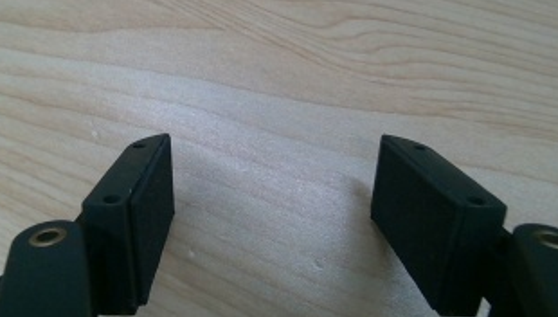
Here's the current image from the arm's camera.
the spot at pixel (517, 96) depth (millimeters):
130
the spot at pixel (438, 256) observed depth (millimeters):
74
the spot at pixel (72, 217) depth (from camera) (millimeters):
103
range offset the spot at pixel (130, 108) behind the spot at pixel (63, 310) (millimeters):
71
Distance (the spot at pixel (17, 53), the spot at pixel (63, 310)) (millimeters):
114
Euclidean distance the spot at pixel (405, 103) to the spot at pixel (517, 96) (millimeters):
36
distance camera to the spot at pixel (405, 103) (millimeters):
126
